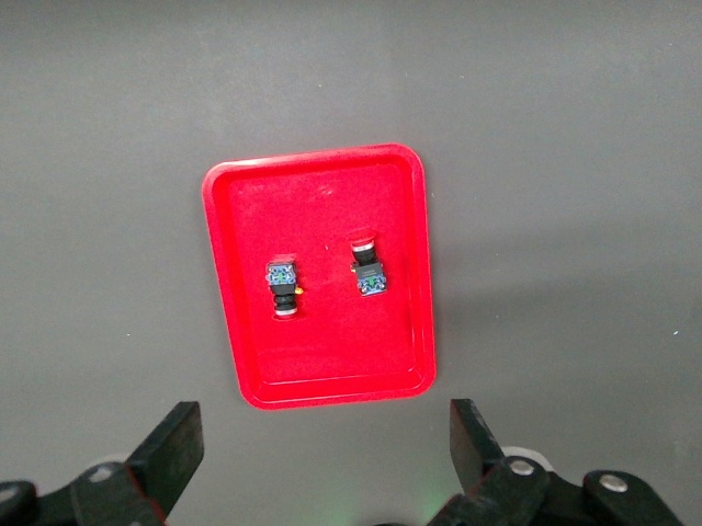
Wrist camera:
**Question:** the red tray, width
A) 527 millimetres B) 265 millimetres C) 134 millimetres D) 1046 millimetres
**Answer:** B

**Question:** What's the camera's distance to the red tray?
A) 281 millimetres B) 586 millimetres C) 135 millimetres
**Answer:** B

